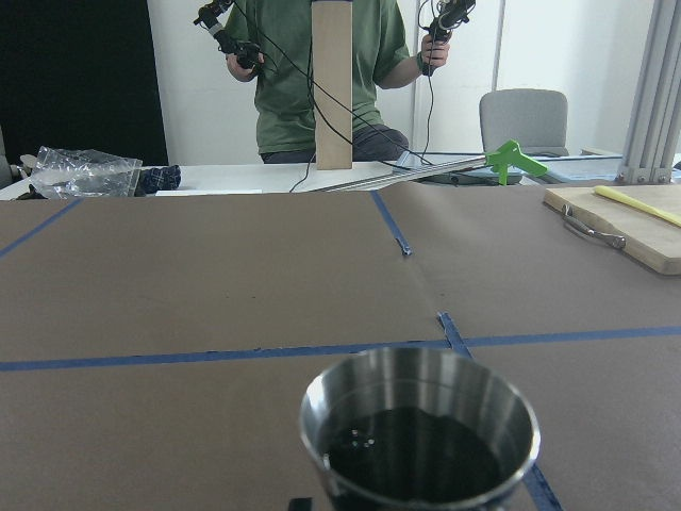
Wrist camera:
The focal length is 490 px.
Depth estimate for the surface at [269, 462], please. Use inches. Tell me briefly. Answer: The estimated depth of the surface at [269, 462] from the camera is 9.5 inches.
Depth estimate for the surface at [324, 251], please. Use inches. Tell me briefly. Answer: The estimated depth of the surface at [324, 251] from the camera is 19.4 inches.
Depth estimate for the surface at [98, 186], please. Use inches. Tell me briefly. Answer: The estimated depth of the surface at [98, 186] from the camera is 36.1 inches.
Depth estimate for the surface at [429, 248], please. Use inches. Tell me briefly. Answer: The estimated depth of the surface at [429, 248] from the camera is 19.5 inches.
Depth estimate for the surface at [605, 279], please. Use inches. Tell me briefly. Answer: The estimated depth of the surface at [605, 279] from the camera is 16.8 inches.
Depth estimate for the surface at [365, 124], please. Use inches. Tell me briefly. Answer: The estimated depth of the surface at [365, 124] from the camera is 61.8 inches.
